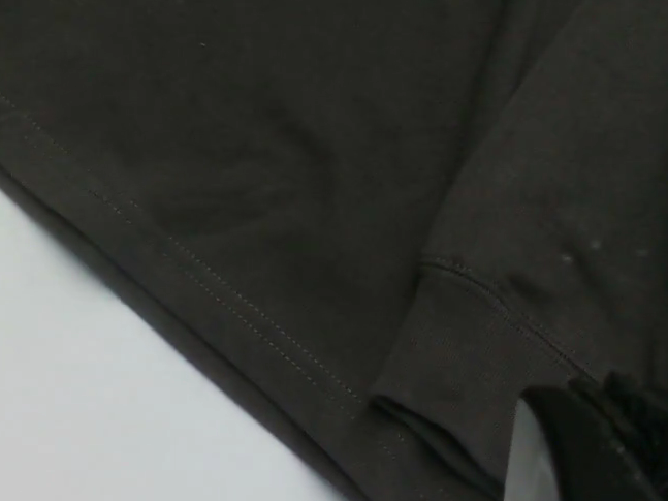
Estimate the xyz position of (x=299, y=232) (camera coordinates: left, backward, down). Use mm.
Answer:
(13, -354, -7)

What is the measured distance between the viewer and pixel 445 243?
1.133 feet

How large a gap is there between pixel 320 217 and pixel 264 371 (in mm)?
62

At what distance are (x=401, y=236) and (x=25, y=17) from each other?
0.585ft

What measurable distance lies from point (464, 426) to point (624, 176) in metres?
0.111

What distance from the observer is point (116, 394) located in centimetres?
34.1

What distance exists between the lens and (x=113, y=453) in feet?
1.105

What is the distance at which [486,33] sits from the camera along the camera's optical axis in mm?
370

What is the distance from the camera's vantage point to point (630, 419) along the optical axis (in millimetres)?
110

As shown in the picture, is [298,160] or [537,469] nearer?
[537,469]

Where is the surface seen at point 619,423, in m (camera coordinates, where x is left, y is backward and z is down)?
(-0.032, -0.109, 0.019)

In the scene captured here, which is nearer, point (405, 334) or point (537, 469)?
point (537, 469)

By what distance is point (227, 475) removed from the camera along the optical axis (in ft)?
1.100

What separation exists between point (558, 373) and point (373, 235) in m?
0.081

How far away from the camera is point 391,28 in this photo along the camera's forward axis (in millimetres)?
371

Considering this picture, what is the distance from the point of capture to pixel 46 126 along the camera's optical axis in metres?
0.363

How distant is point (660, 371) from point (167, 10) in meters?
0.230

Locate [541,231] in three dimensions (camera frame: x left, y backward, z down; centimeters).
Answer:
(-7.5, -34.9, -0.7)

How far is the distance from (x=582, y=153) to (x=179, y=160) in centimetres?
15.2

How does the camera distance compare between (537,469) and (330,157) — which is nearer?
(537,469)

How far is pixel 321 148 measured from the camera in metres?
0.361
